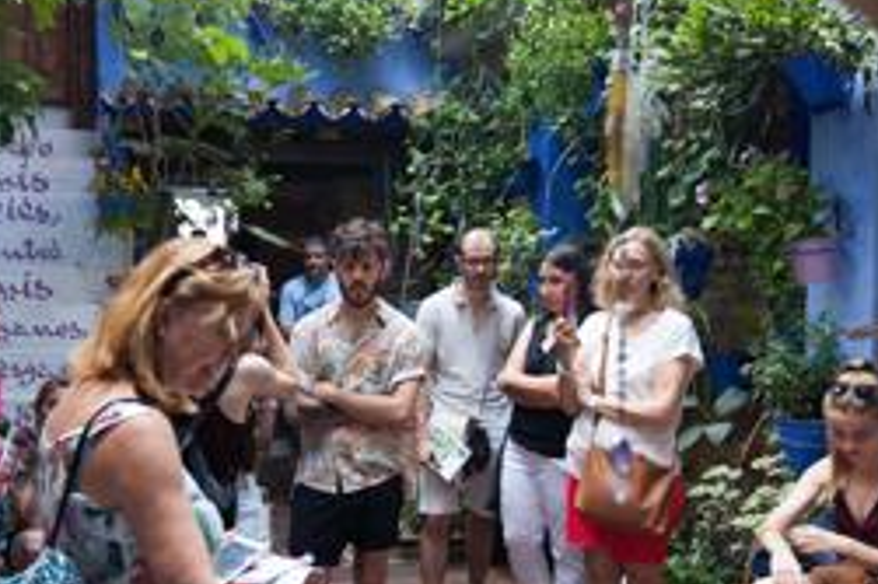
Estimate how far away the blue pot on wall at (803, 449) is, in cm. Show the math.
Opposite edges: (796, 417), (796, 475)
Real span ≈ 23.0 cm
Apparent span = 475 − 417 = 58 px
Focal length ≈ 1160 px
Depth = focal length × real span / apparent span = 1160 × 23.0 / 58 = 460.0 cm
